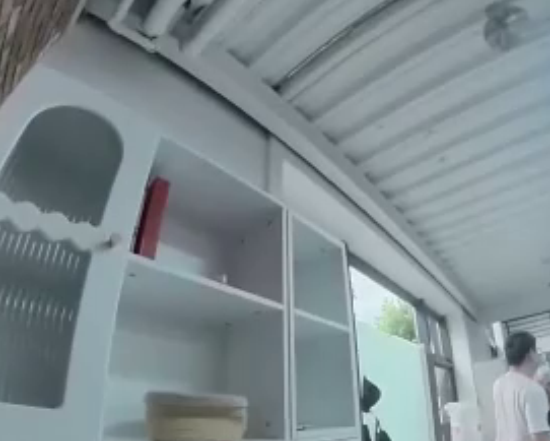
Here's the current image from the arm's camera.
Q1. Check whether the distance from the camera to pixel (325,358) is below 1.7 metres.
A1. yes

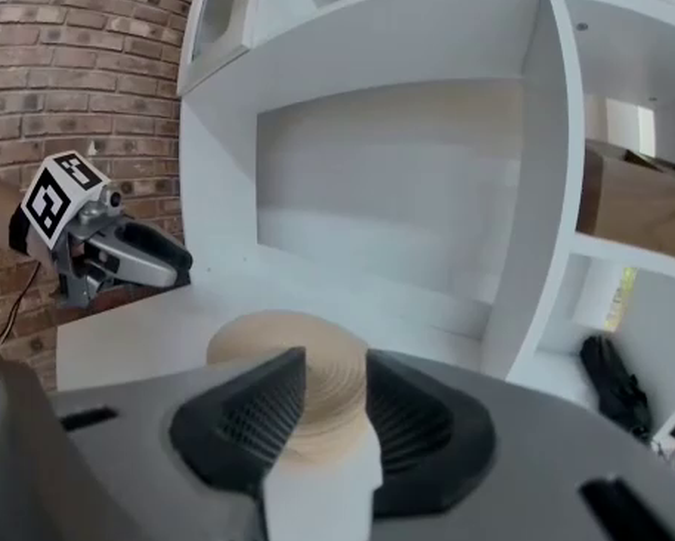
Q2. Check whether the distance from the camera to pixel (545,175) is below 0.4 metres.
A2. yes

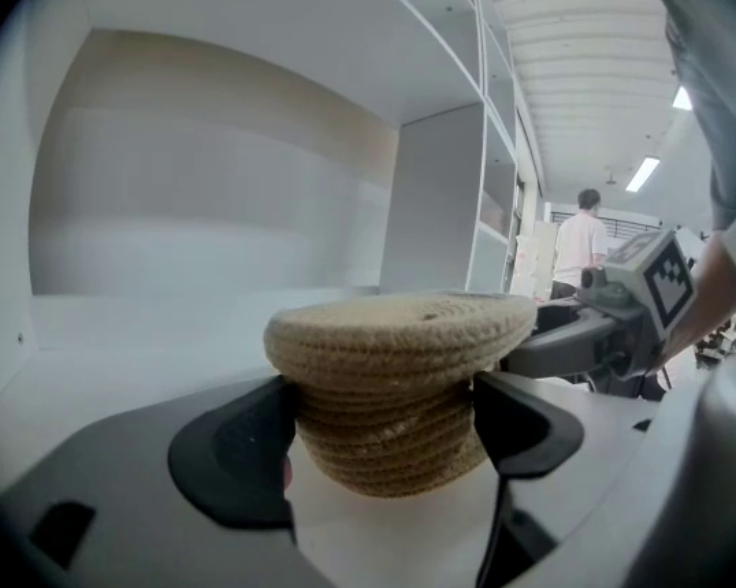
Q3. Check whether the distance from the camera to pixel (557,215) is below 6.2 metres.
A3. yes

